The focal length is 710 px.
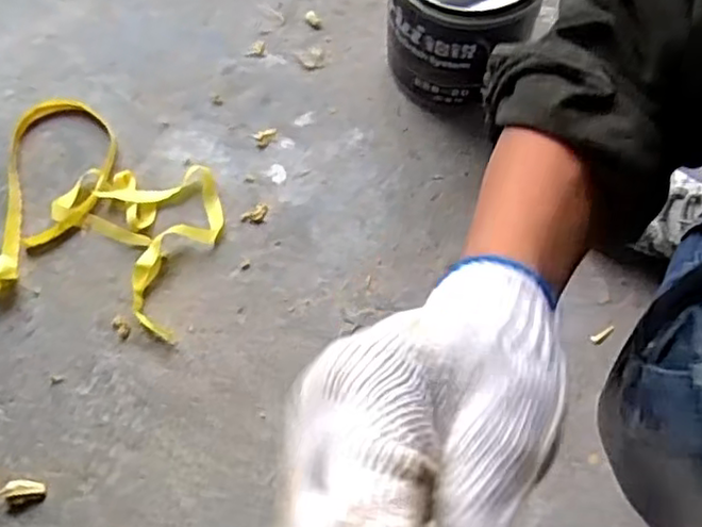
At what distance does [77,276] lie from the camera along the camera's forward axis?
711 mm

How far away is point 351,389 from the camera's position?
0.641 ft

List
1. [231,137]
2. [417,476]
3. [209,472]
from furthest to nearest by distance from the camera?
[231,137]
[209,472]
[417,476]

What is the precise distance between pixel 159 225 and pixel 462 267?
50.6 centimetres

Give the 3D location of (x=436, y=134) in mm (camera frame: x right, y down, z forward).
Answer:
(91, -138, 745)

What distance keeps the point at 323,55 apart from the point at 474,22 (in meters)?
0.221

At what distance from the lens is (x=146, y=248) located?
28.11 inches

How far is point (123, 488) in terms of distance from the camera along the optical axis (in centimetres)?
64.5

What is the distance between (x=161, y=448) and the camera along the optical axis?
65.3cm

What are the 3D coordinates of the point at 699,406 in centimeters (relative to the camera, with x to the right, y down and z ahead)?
(14.7, 5.9, 30.3)

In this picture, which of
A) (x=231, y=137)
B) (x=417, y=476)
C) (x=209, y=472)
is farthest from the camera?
(x=231, y=137)

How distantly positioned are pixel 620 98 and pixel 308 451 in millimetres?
229

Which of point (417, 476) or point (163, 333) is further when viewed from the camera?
point (163, 333)

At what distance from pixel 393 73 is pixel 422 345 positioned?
0.589 metres

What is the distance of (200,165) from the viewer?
2.445ft

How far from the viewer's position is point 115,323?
68.8cm

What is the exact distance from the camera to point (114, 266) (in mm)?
710

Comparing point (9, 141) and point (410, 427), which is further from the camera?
point (9, 141)

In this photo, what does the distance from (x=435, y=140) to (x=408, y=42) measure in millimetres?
111

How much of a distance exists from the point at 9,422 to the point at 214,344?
18.6 cm

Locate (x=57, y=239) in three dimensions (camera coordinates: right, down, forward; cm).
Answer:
(-29.2, -2.7, 72.6)

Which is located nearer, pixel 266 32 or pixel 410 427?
pixel 410 427

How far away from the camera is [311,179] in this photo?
2.417 ft
